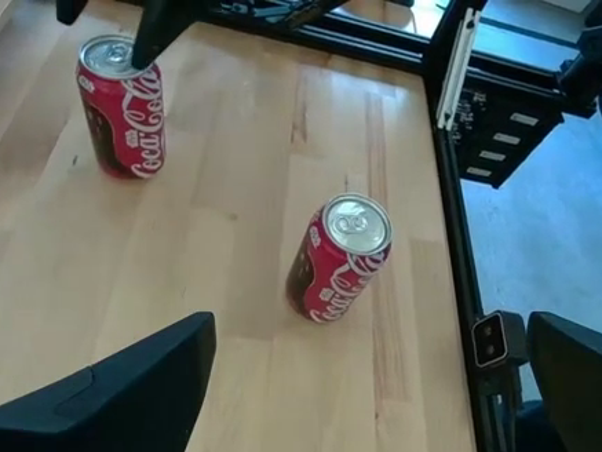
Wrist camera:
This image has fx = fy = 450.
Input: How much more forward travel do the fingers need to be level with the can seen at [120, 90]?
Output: 10.7 in
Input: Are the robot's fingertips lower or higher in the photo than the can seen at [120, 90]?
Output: lower
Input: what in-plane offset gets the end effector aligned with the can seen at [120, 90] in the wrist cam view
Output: 6.7 in to the left, 2.2 in up
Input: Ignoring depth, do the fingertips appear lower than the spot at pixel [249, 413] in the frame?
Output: no
